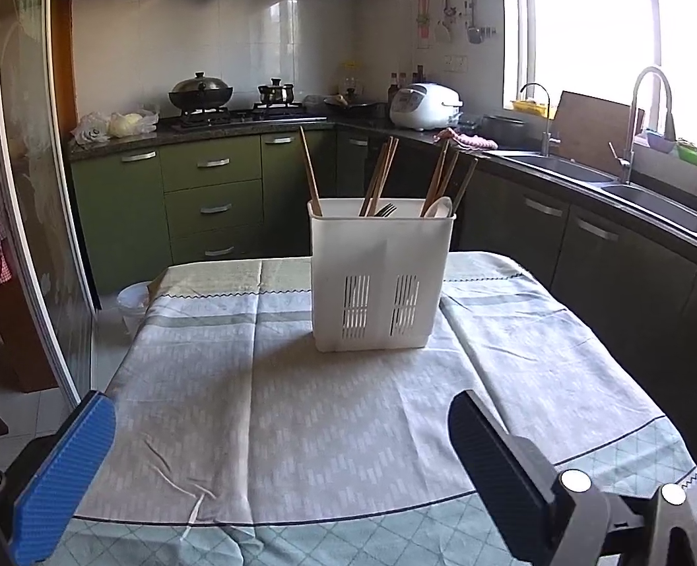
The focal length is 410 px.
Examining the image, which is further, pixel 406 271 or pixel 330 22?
pixel 330 22

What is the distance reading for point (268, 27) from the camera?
78.67 inches

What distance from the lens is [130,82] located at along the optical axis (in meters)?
1.74

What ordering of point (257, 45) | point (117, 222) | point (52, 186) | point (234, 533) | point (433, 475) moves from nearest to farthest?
point (234, 533) < point (433, 475) < point (52, 186) < point (117, 222) < point (257, 45)

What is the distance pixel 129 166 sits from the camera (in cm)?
149.4

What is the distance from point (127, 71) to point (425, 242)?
2.10 m

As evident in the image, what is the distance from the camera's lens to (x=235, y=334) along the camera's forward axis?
46.4 centimetres

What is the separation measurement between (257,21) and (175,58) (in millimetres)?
528

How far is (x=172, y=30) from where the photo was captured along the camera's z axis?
5.683 ft

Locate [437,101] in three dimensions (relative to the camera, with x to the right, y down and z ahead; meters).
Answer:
(0.410, -0.782, 1.622)

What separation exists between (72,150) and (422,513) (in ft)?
5.76

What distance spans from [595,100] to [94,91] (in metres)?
2.35

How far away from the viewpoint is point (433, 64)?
191.7cm

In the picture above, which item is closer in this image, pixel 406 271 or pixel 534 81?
pixel 406 271

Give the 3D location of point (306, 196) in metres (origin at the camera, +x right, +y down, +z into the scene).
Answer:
(-0.206, -0.435, 2.014)

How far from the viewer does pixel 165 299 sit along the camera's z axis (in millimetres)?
516

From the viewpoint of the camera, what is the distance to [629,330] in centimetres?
85.7

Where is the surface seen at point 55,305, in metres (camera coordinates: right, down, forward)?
(-0.825, 0.066, 0.937)

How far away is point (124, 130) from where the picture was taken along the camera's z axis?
1.58 meters

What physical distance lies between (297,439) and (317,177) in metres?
1.78

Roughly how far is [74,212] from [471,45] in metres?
2.02

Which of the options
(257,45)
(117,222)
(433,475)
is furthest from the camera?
(257,45)

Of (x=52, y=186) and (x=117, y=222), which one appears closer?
(x=52, y=186)
